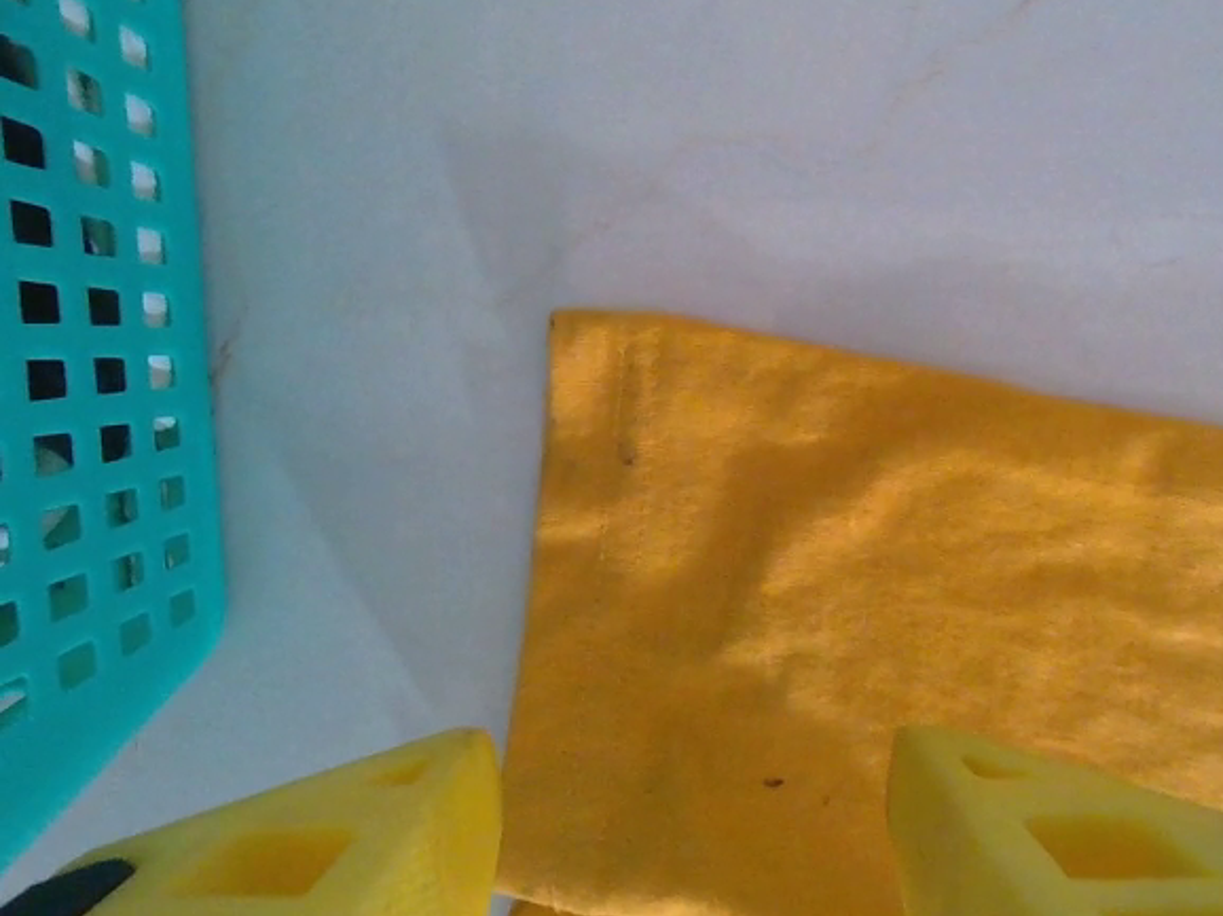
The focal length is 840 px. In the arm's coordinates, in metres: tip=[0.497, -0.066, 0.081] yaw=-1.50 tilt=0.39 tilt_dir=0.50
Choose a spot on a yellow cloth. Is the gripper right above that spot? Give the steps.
Yellow cloth: at (807, 548)
Going straight down, the gripper lands at: (741, 636)
Offset right in the image ≈ 0.011 m
Offset up in the image ≈ 0.016 m
Image right, in the arm's axes = (cos(yaw), sin(yaw)) = (cos(-1.50), sin(-1.50)) = (0.071, -0.997)
Image up, in the arm's axes = (-sin(yaw), cos(yaw)) = (0.997, 0.071)
Move = offset right * image right + offset up * image up = 0.011 * (0.071, -0.997) + 0.016 * (0.997, 0.071) = (0.017, -0.010) m
New position = tip + move = (0.497, -0.066) + (0.017, -0.010) = (0.514, -0.076) m
Length of the move = sqrt(0.017^2 + (-0.010)^2) = 0.01972 m
Lined up (within 0.02 m)? 0.01972 < 0.02, so yes
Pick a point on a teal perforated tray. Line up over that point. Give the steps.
Teal perforated tray: at (111, 515)
Going straight down, the gripper lands at: (741, 636)
Offset right in the image ≈ -0.101 m
Offset up in the image ≈ 0.024 m
Image right, in the arm's axes = (cos(yaw), sin(yaw)) = (cos(-1.50), sin(-1.50)) = (0.071, -0.997)
Image up, in the arm's axes = (-sin(yaw), cos(yaw)) = (0.997, 0.071)
Move = offset right * image right + offset up * image up = -0.101 * (0.071, -0.997) + 0.024 * (0.997, 0.071) = (0.017, 0.102) m
New position = tip + move = (0.497, -0.066) + (0.017, 0.102) = (0.514, 0.036) m
Length of the move = sqrt(0.017^2 + 0.102^2) = 0.103 m
Lined up to begin with (within 0.02 m)? 0.103 >= 0.02, so no
